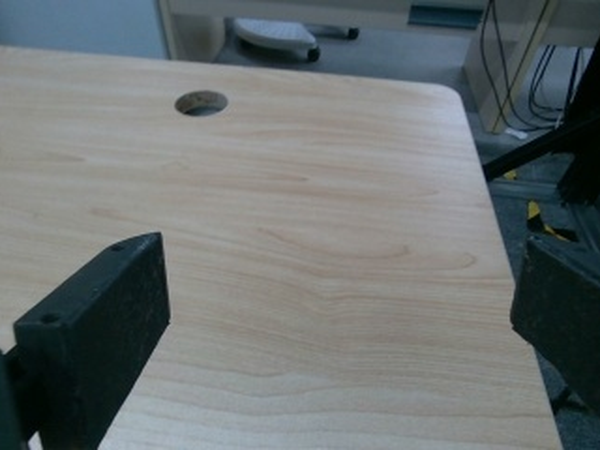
**Could you estimate how far the point at column 201, row 169 is from the camera?
Options: 0.031 m | 0.067 m | 0.314 m | 0.145 m**
0.314 m

**How far is the point at column 297, row 179 from where the picture was taken?
Options: 0.547 m | 0.099 m | 0.309 m | 0.174 m**
0.309 m

**What's the camera's distance to the point at column 77, row 205?
Options: 0.030 m | 0.063 m | 0.134 m | 0.283 m**
0.283 m

**Find the distance between the point at column 477, row 77 and the camera.
Options: 1.565 m | 0.890 m**
1.565 m

**how far away is the point at column 222, row 229 from the point at column 297, row 179
Options: 0.073 m | 0.198 m | 0.120 m**
0.073 m

